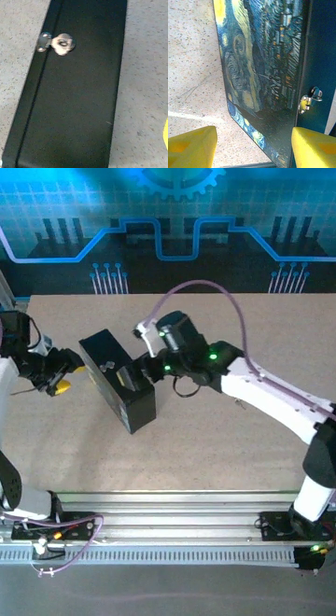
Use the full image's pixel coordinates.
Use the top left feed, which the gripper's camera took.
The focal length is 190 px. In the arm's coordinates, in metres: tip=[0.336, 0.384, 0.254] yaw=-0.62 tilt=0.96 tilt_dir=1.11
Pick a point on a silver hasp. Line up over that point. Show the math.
Silver hasp: at (58, 42)
Spot straight below the gripper: (87, 137)
Gap right in the image ≈ -0.023 m
Gap up in the image ≈ 0.087 m
Image right, in the arm's axes = (cos(yaw), sin(yaw)) = (cos(-0.62), sin(-0.62)) = (0.814, -0.581)
Image up, in the arm's axes = (-sin(yaw), cos(yaw)) = (0.581, 0.814)
Move = gap right · image right + gap up · image up = -0.023 · (0.814, -0.581) + 0.087 · (0.581, 0.814) = (0.032, 0.084) m
Goal = tip + move = (0.336, 0.384) + (0.032, 0.084) = (0.368, 0.468) m
Length of the move = √(0.032² + 0.084²) = 0.090 m
Already lined up (within 0.02 m)? 0.090 ≥ 0.02, so no
